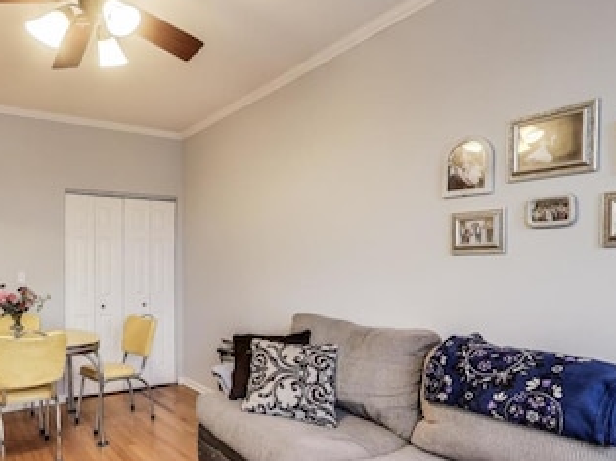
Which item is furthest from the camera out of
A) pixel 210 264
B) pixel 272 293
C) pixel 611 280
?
pixel 210 264

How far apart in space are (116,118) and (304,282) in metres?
2.42

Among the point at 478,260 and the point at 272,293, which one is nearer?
the point at 478,260

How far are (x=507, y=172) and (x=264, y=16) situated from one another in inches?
61.3

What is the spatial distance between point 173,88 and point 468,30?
2.15 m

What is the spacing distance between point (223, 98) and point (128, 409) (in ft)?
9.29

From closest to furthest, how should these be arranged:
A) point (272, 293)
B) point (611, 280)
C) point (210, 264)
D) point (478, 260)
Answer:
point (611, 280) < point (478, 260) < point (272, 293) < point (210, 264)

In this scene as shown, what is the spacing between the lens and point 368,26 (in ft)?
10.1

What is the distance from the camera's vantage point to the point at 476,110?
264cm

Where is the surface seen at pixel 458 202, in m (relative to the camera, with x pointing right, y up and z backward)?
(0.71, 0.13, -2.67)

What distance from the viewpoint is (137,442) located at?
124 inches

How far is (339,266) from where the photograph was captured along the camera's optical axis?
3222 millimetres

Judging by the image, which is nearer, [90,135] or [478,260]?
[478,260]

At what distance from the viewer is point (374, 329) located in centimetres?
275

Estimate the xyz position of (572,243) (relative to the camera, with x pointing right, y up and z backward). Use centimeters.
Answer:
(105, -7, -228)

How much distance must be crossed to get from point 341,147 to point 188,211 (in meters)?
2.16

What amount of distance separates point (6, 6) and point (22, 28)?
0.22m

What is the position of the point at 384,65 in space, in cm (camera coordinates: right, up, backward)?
(39, 95, -305)

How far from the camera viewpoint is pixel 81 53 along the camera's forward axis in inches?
94.3

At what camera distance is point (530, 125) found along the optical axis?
2.44m

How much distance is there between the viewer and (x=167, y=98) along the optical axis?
13.0 ft

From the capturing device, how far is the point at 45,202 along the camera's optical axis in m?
4.00

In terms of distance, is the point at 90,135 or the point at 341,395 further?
the point at 90,135
